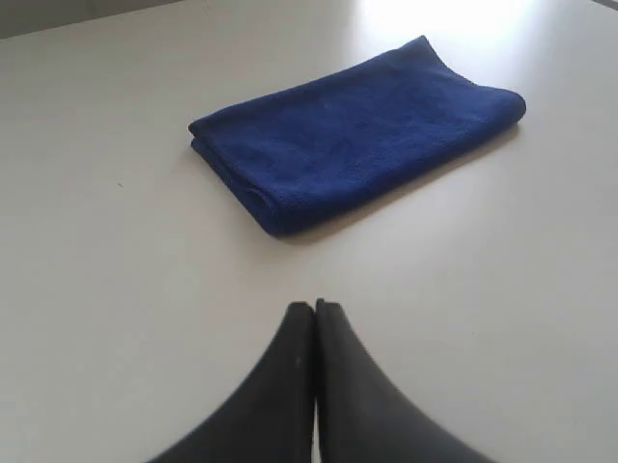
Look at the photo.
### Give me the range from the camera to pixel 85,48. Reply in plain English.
That's 596 mm.

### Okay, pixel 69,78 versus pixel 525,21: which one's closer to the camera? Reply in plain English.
That would be pixel 69,78.

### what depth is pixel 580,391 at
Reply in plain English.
That's 283 mm.

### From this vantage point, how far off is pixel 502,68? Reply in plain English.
I'd say 579 mm.

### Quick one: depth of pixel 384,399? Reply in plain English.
Its depth is about 75 mm.

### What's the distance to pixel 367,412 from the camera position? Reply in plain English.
That's 71 mm.

